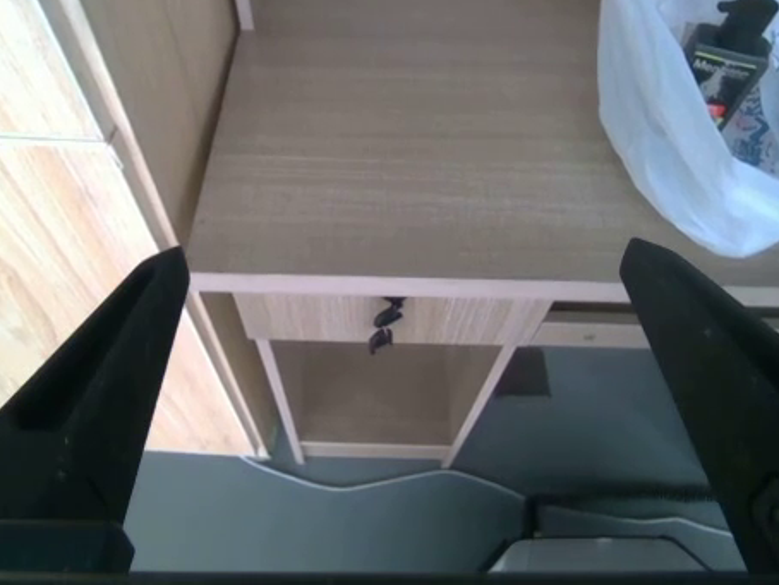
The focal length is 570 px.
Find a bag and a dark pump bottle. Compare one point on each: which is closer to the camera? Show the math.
Bag: pixel (748, 199), depth ≈ 39.5 cm
Dark pump bottle: pixel (724, 47), depth ≈ 46.2 cm
Depths: 39.5 < 46.2
Answer: bag
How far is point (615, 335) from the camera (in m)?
0.569
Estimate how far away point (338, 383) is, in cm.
103.8
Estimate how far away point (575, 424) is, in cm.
112.1
